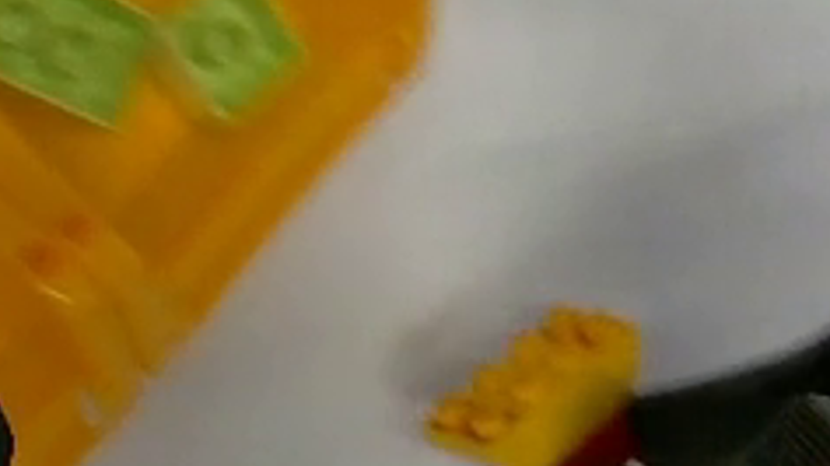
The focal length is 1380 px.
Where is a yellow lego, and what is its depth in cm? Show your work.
Location: (565, 380)
Opposite edges: (471, 457), (630, 326)
Size in pixels = √((630 − 471)² + (457 − 326)²) = 206 px
True size ≈ 6.0 cm
Depth = focal length × true size / size in pixels = 1380 × 6.0 / 206 = 40.2 cm
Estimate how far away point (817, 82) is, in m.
0.523
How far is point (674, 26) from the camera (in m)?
0.478
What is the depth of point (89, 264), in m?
0.285
